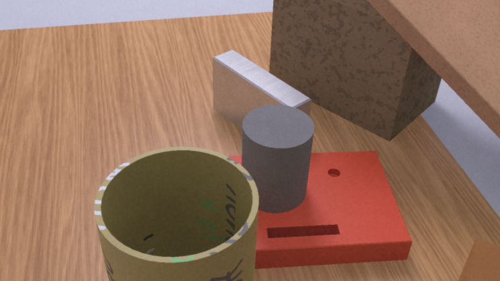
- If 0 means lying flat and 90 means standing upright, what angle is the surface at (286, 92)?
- Around 0 degrees.
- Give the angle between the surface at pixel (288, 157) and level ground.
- Around 90 degrees.
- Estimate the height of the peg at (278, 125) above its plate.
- Around 1.5 inches.
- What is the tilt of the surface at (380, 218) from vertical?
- Around 90 degrees.
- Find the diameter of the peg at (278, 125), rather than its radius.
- Around 1.2 inches.
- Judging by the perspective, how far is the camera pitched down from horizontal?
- Around 39 degrees.
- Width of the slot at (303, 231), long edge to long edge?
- Around 0.2 inches.
